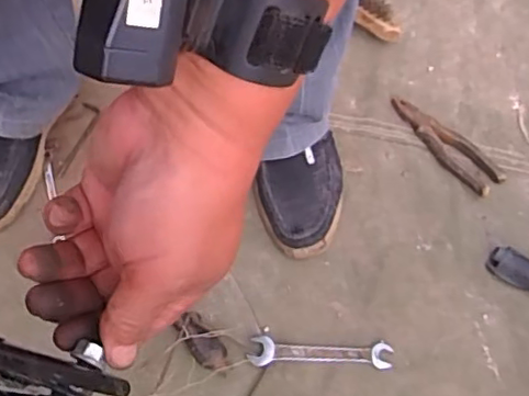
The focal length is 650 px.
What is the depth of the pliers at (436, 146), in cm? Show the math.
Opposite edges: (392, 96), (500, 183)
Physical size across the view ≈ 16.9 cm
Size in pixels = √((500 − 392)² + (183 − 96)²) = 139 px
Distance = focal length × physical size / size in pixels = 650 × 16.9 / 139 = 79.0 cm
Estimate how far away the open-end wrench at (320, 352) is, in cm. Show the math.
Opposite edges: (246, 356), (390, 358)
Physical size across the view ≈ 15.8 cm
Size in pixels = √((390 − 246)² + (358 − 356)²) = 144 px
Distance = focal length × physical size / size in pixels = 650 × 15.8 / 144 = 71.3 cm
